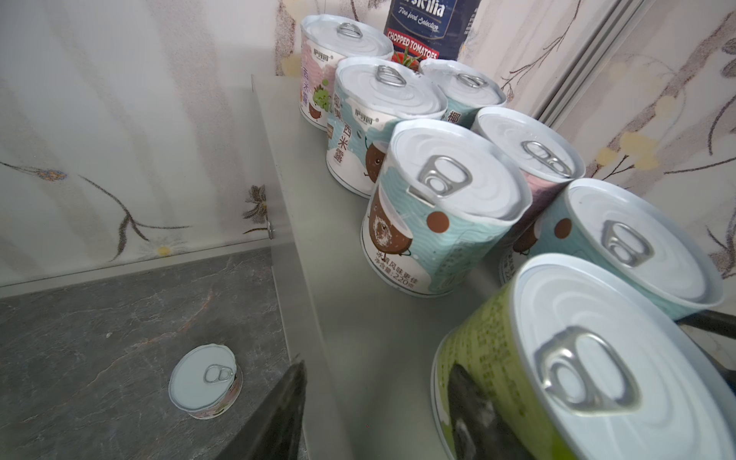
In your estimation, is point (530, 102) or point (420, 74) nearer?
point (420, 74)

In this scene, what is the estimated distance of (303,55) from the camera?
0.645 ft

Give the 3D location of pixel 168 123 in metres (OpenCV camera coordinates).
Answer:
(-0.288, -0.134, 0.354)

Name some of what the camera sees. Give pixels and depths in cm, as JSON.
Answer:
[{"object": "green can", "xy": [558, 378], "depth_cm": 7.2}, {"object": "cans", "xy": [449, 207], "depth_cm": 10.1}]

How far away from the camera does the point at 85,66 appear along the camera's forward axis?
28.3 cm

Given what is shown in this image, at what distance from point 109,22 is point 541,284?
44.2 cm

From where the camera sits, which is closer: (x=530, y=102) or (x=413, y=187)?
(x=413, y=187)

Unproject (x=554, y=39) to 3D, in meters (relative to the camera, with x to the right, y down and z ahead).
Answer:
(0.371, -0.366, 0.535)

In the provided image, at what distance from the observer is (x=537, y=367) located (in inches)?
2.87

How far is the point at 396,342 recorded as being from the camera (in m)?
0.127

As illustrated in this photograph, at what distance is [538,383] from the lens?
0.223 feet

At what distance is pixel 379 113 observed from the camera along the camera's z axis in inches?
5.65

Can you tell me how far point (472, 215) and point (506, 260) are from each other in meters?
0.088

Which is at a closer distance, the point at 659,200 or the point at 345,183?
the point at 345,183

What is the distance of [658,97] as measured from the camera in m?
0.507

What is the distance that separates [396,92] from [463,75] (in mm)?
89

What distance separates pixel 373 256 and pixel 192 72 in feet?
1.172

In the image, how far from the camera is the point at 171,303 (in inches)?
16.95
